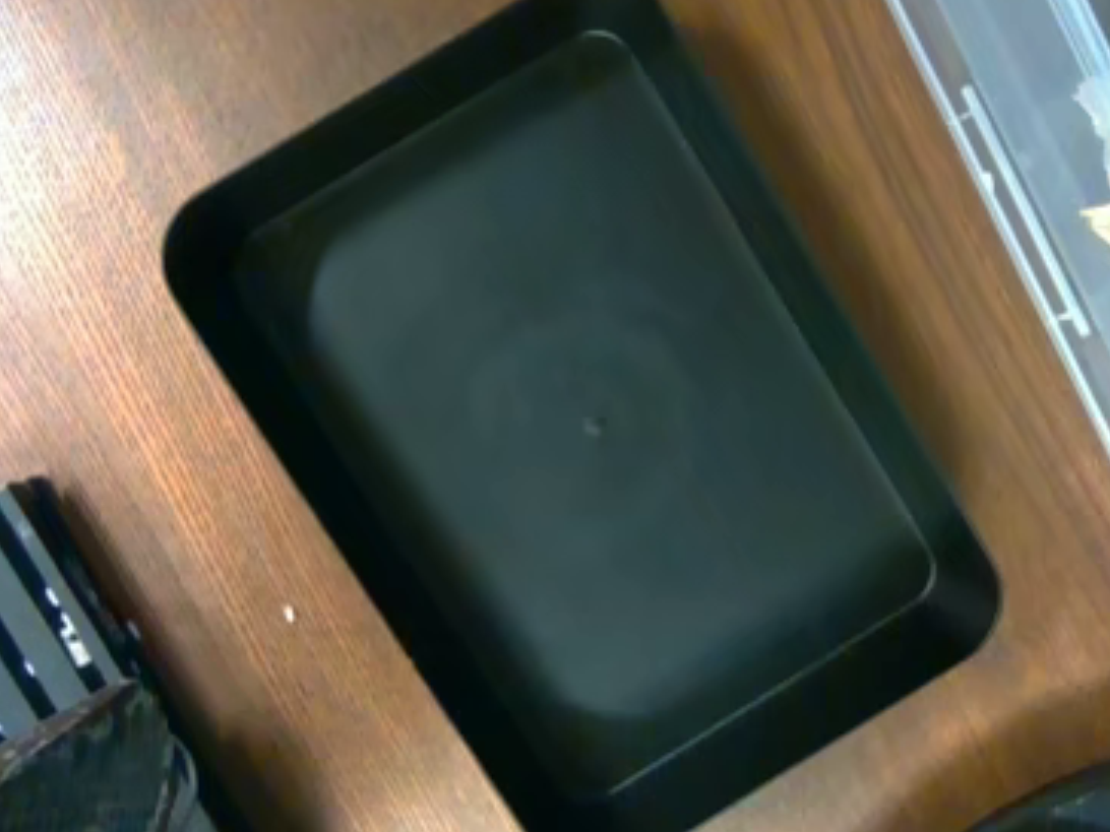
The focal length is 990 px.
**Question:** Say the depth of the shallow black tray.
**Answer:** Approx. 363 millimeters

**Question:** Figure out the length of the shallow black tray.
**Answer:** Approx. 283 millimeters

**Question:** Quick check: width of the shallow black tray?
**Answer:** Approx. 197 millimeters

